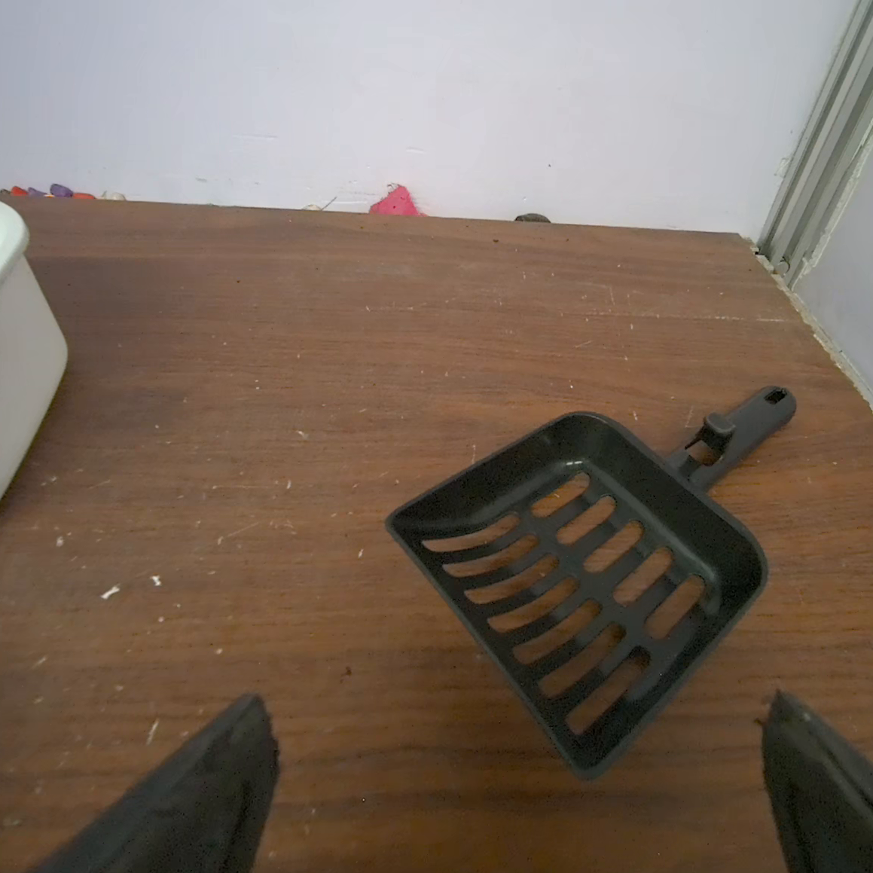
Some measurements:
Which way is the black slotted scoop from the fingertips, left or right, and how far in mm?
Right: 27 mm

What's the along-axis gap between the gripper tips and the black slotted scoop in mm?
103 mm

